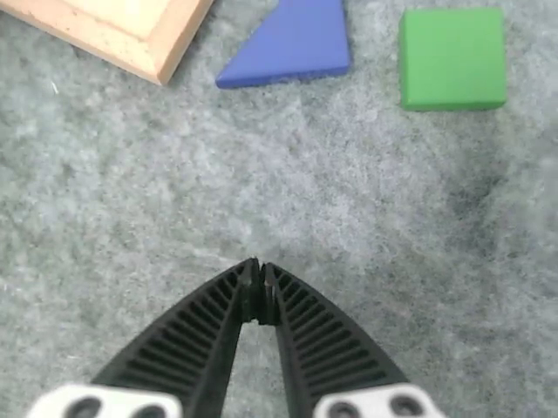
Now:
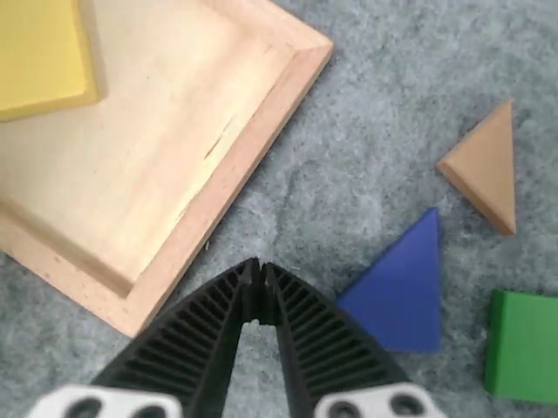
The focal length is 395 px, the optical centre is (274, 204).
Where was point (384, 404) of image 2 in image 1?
on the gripper
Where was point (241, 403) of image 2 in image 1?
[176, 146]
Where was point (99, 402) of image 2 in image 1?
on the gripper
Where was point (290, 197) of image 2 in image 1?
out of view
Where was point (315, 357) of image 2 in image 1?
on the gripper
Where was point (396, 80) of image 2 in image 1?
out of view
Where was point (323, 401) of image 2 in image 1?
on the gripper
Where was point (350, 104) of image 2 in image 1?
out of view
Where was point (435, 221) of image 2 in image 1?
out of view
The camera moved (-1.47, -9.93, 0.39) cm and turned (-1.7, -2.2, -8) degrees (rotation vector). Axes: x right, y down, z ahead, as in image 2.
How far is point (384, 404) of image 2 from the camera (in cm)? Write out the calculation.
In image 1: it moves with the camera, so can't triangulate
Depth ≈ 7.0 cm
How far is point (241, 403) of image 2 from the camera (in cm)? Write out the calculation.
In image 1: (176, 146)
Lens distortion: small
Without the rotation = (176, 146) rotated by (1.7, 2.2, 8) degrees = (201, 123)
Disparity in y = 123 − 403 = -280 px
Pixels from centre = 123 − 204 = -81 px
Depth = (focal length × move down − pixels from centre × move ahead) / disparity = (395 × (-9.93) − (-81) × 0.39) / (-280) = (-3922.35 − (-31.59)) / (-280) = -3890.76 / (-280) = 13.9 cm
